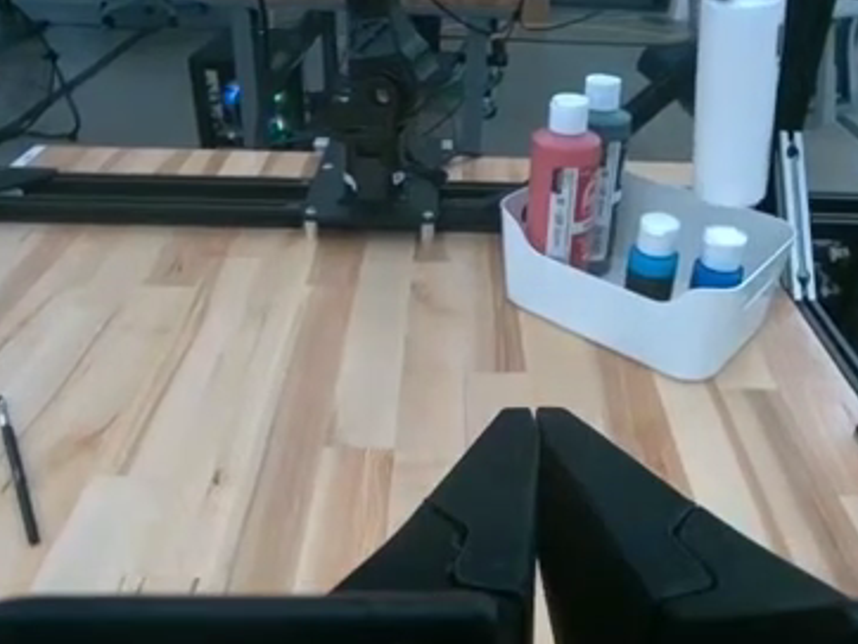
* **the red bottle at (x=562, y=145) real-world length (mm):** 116
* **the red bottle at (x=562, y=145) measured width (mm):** 48
